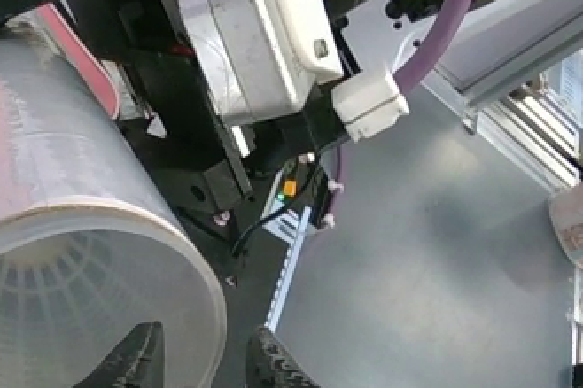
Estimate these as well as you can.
required lateral move for the tube at [410, 75]: Right.
tool tip to the tube at [410, 75] along axis: 88 millimeters.
